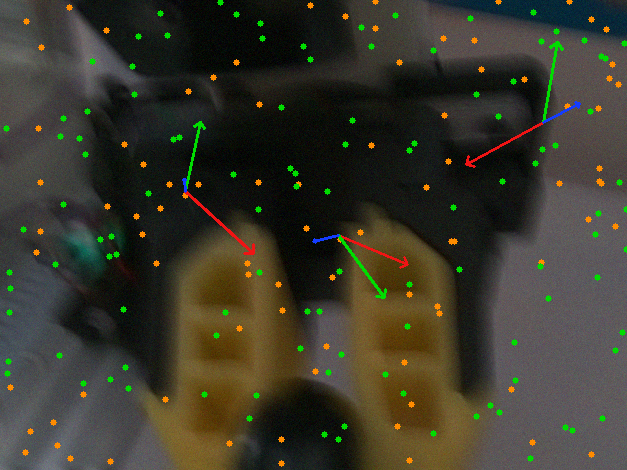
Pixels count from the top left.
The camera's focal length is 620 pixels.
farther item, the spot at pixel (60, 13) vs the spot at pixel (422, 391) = spot at pixel (60, 13)
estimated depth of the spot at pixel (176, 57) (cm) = 10.6
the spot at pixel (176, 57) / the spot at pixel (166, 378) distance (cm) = 5.9
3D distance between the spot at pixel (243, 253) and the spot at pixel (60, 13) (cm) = 69.8
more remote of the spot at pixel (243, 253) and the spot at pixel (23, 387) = spot at pixel (23, 387)
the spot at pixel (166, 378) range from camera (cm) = 11.6
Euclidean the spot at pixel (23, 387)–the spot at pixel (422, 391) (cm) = 35.1
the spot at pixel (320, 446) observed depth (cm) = 8.2
